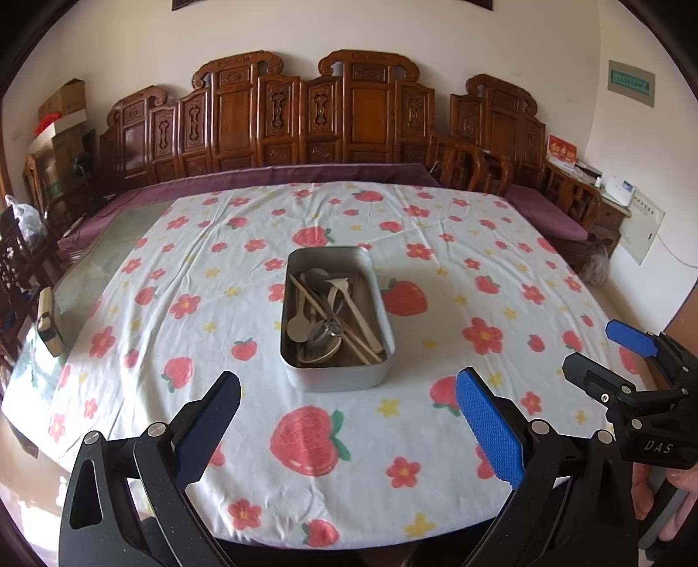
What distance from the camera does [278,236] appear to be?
523 mm

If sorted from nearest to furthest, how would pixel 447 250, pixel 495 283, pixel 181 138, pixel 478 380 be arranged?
1. pixel 478 380
2. pixel 495 283
3. pixel 447 250
4. pixel 181 138

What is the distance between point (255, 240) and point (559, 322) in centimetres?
61.0

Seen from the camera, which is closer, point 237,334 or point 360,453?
point 360,453

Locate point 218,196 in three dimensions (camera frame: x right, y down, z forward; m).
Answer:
(-0.382, -0.296, 0.683)

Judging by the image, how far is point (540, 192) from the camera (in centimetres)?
129.0

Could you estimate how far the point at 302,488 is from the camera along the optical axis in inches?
8.33

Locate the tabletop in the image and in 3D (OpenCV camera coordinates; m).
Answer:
[501, 270], at (0.308, -0.053, 0.475)

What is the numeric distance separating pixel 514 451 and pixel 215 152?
1579mm

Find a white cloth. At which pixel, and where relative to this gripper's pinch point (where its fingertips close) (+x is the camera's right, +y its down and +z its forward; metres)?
[183, 270], offset (-0.313, -0.085, 0.309)

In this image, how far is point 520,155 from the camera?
4.014 feet

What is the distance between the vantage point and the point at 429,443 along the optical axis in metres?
0.249

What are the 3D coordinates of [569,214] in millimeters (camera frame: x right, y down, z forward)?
(1246, -466, 1077)

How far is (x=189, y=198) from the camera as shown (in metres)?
0.689

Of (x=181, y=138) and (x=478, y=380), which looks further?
(x=181, y=138)

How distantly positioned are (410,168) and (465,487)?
132.0cm

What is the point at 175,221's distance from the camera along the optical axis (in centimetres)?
58.4

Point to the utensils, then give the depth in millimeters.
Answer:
[332, 314], 340 millimeters

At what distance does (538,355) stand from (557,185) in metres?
1.462

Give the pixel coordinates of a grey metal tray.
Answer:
(338, 375)

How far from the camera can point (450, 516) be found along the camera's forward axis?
0.187 metres
